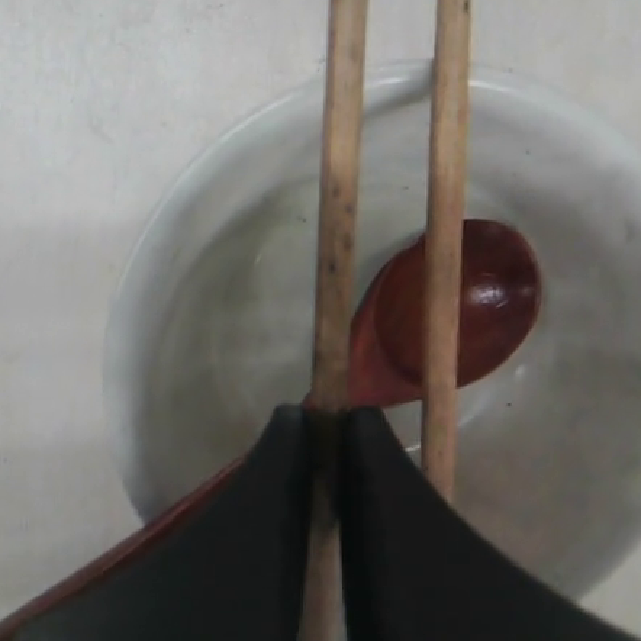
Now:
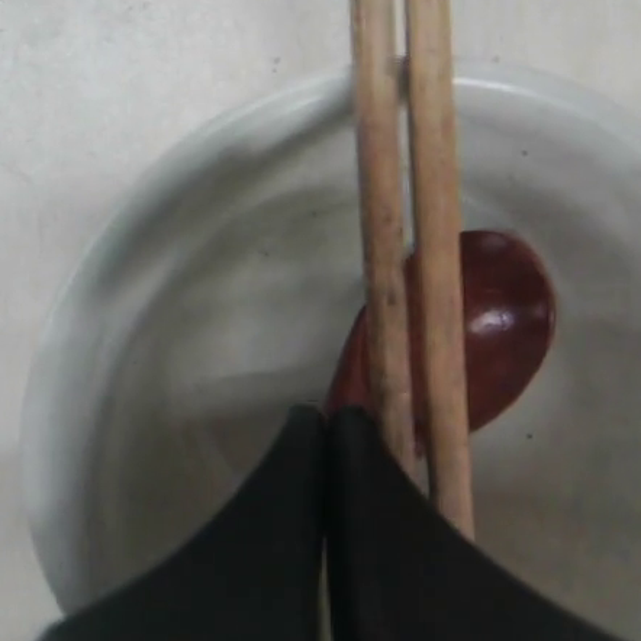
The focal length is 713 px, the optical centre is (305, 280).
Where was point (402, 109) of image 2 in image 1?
[427, 104]
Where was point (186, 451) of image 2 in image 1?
[217, 382]
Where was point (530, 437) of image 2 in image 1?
[511, 403]
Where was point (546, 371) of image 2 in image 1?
[530, 347]
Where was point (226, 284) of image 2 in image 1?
[265, 245]
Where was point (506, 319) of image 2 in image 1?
[499, 299]
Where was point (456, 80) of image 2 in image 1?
[473, 83]
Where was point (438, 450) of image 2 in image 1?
[431, 380]
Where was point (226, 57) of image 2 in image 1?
[284, 54]
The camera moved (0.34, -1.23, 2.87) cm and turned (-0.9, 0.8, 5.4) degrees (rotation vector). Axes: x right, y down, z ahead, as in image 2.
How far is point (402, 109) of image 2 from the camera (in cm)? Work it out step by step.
Match in image 1: (427, 104)
Lens distortion: small
Without the rotation = (427, 104) rotated by (0.9, -0.8, -5.4) degrees = (400, 82)
Shift in y = 82 - 109 = -27 px
Pixels from centre = 82 - 280 = -198 px
Depth = (focal length * move down - pixels from centre * move ahead) / shift = (713 * (-1.23) - (-198) * 2.87) / (-27) = (-876.99 - (-568.26)) / (-27) = -308.73 / (-27) = 11.4 cm
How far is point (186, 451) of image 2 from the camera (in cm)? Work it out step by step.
Match in image 1: (217, 382)
Lens distortion: small
Without the rotation = (217, 382) rotated by (0.9, -0.8, -5.4) degrees = (217, 379)
Shift in y = 379 - 451 = -72 px
Pixels from centre = 379 - 280 = 99 px
Depth = (focal length * move down - pixels from centre * move ahead) / shift = (713 * (-1.23) - 99 * 2.87) / (-72) = (-876.99 - 284.13) / (-72) = -1161.12 / (-72) = 16.1 cm
